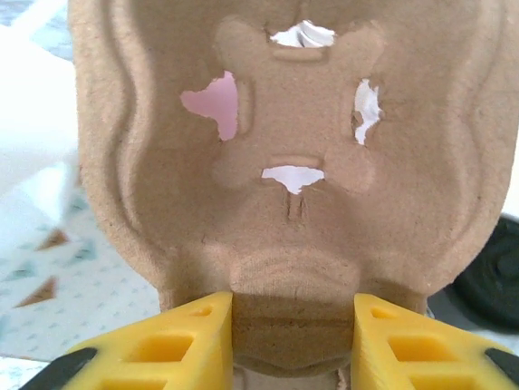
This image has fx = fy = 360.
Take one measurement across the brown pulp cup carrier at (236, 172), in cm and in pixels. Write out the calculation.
True span ≈ 10.3 cm
Edges: (81, 172), (511, 172)
Apparent span = 511 - 81 = 430 px
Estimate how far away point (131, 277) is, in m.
0.22
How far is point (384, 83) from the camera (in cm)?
10.7
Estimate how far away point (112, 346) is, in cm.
6.4
